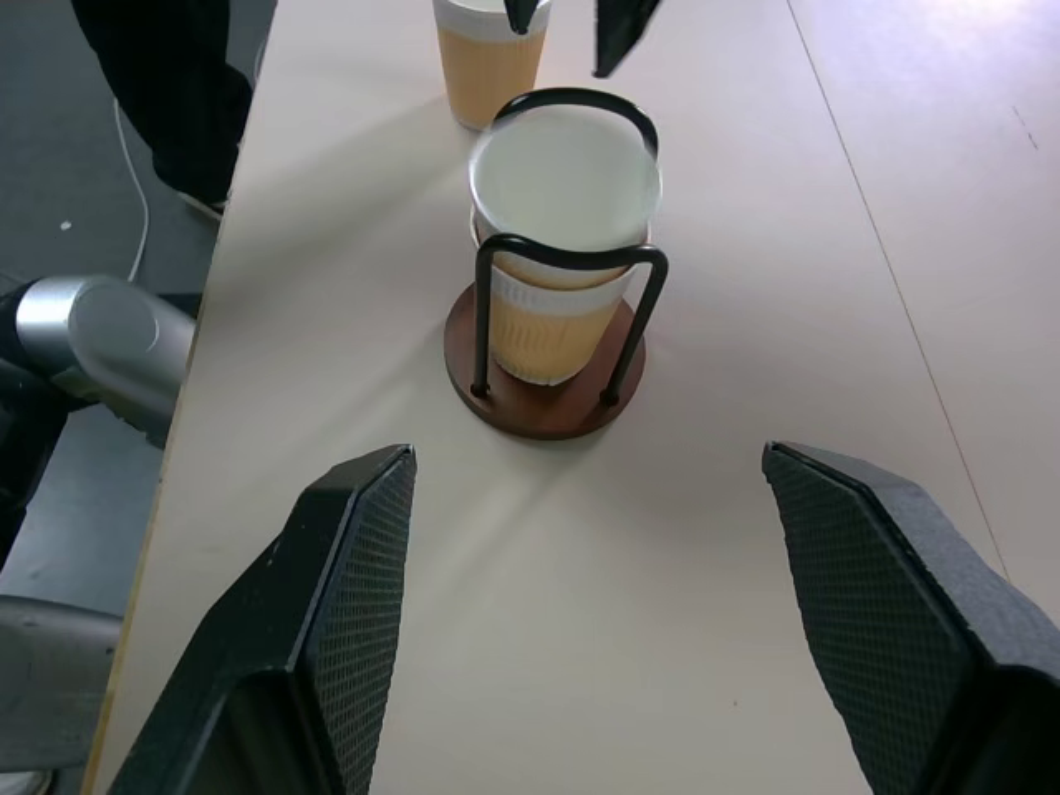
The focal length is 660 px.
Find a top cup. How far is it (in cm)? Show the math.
Pixel: (487, 62)
Edges: (443, 64), (537, 64)
Apparent size = 537 - 443 = 94 px
Physical size ~ 5.7 cm
Distance = focal length * physical size / apparent size = 660 * 5.7 / 94 = 40.0 cm
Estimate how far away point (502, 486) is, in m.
0.311
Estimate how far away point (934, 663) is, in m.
0.062
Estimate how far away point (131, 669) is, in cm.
26.3
